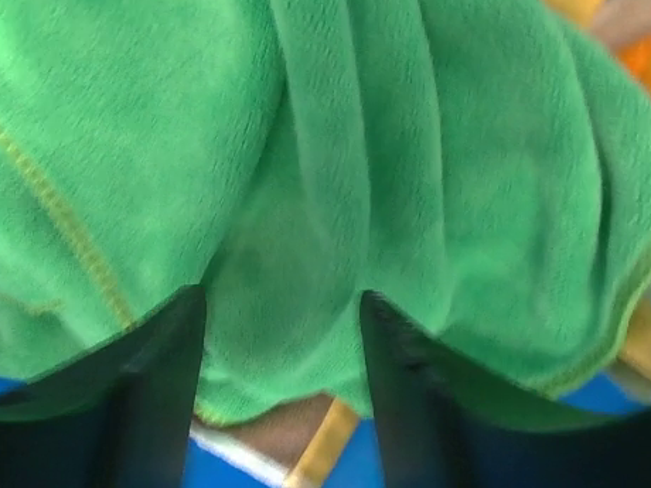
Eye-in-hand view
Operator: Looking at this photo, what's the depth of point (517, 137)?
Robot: 141 mm
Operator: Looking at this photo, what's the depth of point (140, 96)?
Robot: 131 mm
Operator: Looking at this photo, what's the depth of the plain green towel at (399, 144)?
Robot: 137 mm
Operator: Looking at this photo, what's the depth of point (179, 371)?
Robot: 113 mm
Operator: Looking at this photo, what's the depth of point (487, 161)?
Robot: 146 mm
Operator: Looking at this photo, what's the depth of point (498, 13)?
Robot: 128 mm
